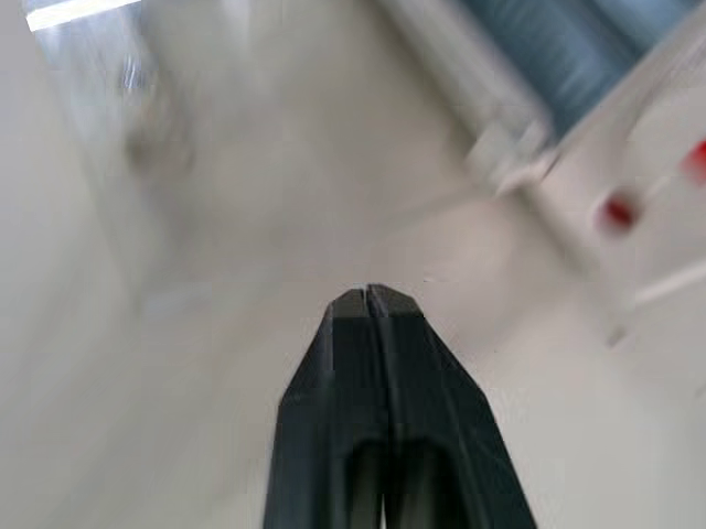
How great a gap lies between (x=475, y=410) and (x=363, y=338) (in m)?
0.020

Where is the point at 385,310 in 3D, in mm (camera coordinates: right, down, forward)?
(7, 8, 75)

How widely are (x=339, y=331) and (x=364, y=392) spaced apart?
13 mm

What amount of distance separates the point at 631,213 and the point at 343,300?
12.5 centimetres

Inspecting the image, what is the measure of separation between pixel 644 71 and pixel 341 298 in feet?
0.432

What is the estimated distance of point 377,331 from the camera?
72 millimetres

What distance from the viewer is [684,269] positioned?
147mm

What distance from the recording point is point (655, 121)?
0.139 m

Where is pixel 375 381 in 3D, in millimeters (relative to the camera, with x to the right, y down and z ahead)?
(4, 17, 64)

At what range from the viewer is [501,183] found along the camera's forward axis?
177 mm

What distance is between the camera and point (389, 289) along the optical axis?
0.087m

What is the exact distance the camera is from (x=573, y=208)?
0.170m

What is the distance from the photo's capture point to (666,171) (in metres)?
0.140

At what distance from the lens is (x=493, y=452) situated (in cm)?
5.8

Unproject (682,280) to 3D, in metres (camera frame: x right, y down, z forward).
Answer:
(0.117, 0.006, 0.150)

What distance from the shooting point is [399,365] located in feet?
0.213
